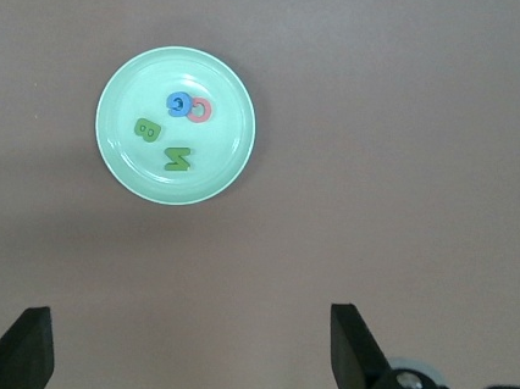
To fit around the green plate, the fingers should spread 20 cm.
The z-distance from the camera to the green plate is 61 cm.
